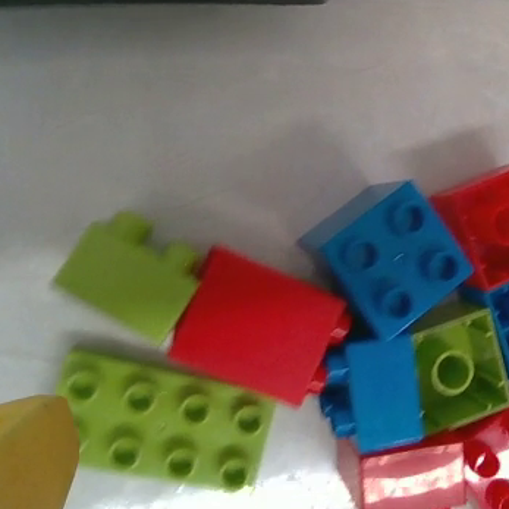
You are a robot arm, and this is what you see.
Does a push to the left in the image carry the red brick located at column 257, row 323 toward or away from the blue brick located at column 389, row 253?
A. toward
B. away from
-> B
Measuring sideways from the green plate located at column 169, row 418, which edge of the frame, right or left, could a ruler reach only in the longest distance?
A. right
B. left
-> A
If the red brick located at column 257, row 323 slides left in the image, does the sideways gap between it and the blue brick located at column 389, row 253 get smaller?
A. yes
B. no
-> B
